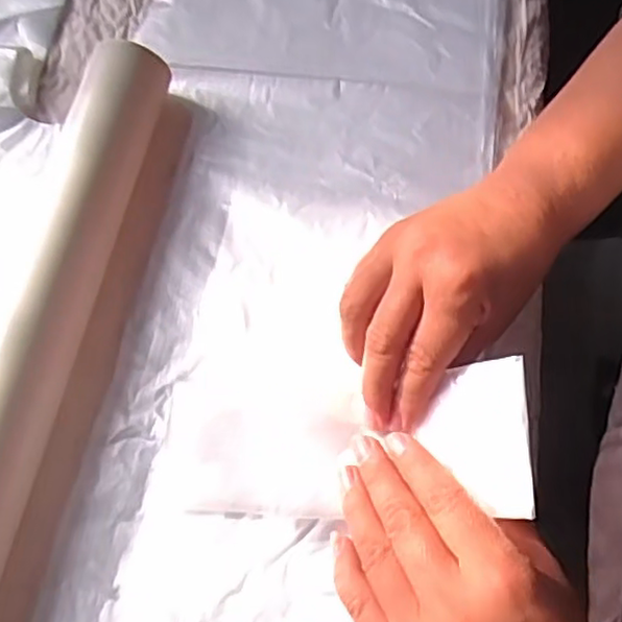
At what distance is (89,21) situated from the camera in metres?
0.43

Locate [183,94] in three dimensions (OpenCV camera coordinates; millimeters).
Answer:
(-68, -122, 399)

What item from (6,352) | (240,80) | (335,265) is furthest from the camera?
(240,80)

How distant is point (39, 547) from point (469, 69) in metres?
0.32

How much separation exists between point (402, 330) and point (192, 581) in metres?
0.14

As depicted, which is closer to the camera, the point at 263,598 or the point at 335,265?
the point at 263,598

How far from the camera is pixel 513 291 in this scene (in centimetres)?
29.2

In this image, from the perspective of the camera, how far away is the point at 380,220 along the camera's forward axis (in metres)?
0.36

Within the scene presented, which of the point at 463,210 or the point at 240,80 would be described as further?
the point at 240,80

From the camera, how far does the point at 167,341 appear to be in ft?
1.15

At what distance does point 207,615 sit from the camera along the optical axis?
30.2cm

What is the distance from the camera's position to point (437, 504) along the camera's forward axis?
0.853ft

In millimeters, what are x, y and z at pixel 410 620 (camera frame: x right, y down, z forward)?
(37, 110, 244)

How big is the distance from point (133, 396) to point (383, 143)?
0.599ft

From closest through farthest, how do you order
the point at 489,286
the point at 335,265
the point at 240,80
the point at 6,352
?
the point at 489,286
the point at 6,352
the point at 335,265
the point at 240,80

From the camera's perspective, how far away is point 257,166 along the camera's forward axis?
1.240 feet

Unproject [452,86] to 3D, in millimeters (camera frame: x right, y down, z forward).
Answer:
(81, -127, 377)

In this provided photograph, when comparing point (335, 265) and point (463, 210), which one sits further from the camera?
point (335, 265)

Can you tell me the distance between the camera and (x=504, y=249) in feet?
0.94

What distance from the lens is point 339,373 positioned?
33.5 cm

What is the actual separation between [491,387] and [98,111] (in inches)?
8.78

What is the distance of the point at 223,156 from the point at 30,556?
213 mm

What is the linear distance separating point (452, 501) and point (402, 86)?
233 mm
